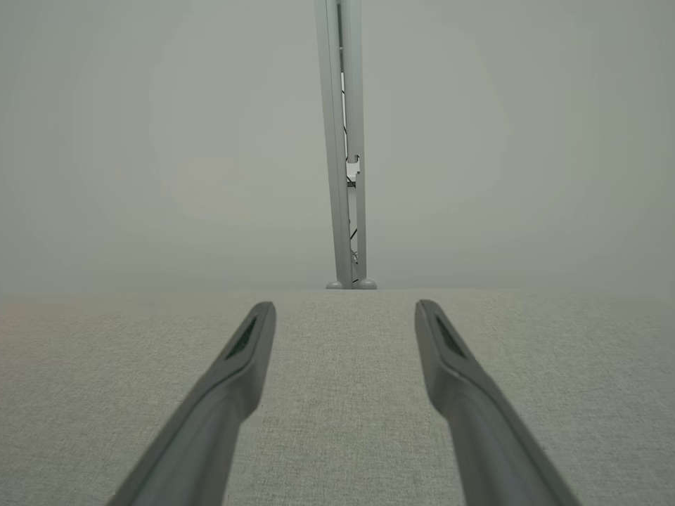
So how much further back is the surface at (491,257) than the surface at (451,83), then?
101 mm
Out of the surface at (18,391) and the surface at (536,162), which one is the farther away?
the surface at (536,162)
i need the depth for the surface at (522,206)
661 mm
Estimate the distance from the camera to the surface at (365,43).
603 mm
